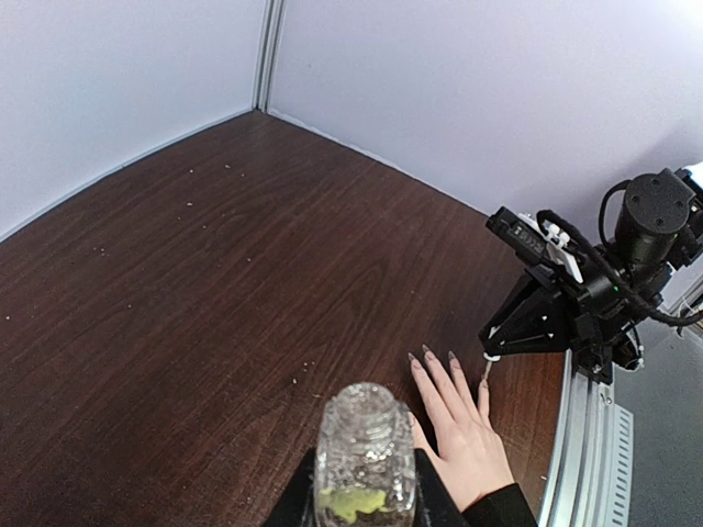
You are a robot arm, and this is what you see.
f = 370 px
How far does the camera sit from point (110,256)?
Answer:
Around 0.370 metres.
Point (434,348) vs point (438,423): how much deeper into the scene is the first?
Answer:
Around 0.089 metres deeper.
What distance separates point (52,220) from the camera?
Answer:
Maybe 0.381 metres.
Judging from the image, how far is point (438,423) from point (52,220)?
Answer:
0.539 metres
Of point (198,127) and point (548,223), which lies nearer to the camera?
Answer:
The nearer one is point (548,223).
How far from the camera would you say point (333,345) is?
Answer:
About 0.370 metres.
